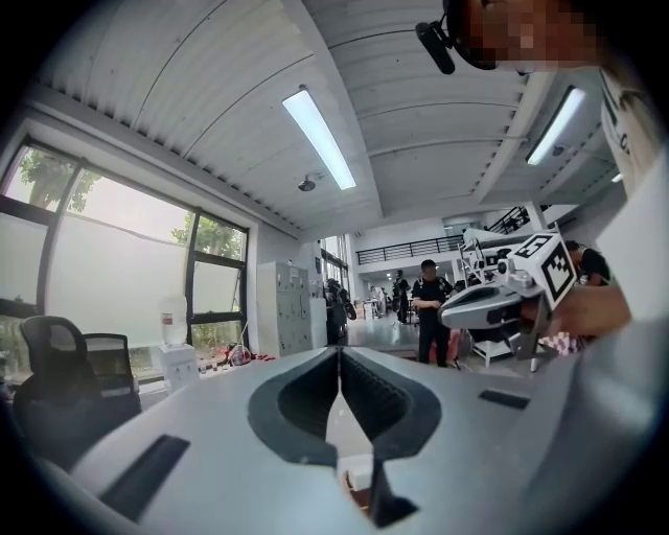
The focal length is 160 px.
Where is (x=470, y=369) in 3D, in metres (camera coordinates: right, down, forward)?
(1.914, 1.430, 1.617)

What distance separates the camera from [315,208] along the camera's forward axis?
9.283 ft

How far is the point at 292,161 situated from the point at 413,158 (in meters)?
1.597

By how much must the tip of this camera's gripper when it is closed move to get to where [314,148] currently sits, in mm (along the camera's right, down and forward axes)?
(-271, -1459, 1456)

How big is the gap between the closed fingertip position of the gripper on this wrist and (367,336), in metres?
3.919

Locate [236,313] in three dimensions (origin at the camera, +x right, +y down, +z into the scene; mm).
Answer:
(-1590, 711, 2223)

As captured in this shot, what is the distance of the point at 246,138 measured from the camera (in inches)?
49.57

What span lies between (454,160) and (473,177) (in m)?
0.697

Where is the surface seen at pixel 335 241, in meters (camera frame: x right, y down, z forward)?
(-0.056, -0.908, 5.131)

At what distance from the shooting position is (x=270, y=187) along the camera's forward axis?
2114mm

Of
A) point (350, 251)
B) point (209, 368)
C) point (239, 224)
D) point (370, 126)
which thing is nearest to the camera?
point (370, 126)

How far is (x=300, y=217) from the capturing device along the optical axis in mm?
3110

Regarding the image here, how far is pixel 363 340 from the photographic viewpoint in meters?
3.434

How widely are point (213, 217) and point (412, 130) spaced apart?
9.622ft

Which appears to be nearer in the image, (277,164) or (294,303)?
(277,164)

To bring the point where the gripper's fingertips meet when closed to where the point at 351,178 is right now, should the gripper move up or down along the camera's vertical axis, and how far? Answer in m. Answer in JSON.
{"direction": "up", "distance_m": 1.095}

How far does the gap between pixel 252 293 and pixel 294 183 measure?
1822mm

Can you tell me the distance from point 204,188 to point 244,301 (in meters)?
1.792

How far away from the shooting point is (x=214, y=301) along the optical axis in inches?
77.01

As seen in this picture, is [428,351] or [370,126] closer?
[370,126]

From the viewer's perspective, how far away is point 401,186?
2.353 metres

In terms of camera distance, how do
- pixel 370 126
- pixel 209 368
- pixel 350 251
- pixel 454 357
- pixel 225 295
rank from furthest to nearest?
pixel 350 251 → pixel 225 295 → pixel 454 357 → pixel 209 368 → pixel 370 126

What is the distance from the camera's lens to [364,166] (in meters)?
1.691

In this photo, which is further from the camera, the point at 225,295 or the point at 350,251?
the point at 350,251

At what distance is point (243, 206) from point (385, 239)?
4.396 meters

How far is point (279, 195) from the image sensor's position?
7.720 ft

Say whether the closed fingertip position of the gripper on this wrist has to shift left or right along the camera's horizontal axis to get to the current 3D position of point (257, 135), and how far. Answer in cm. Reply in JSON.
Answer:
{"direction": "left", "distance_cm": 83.9}
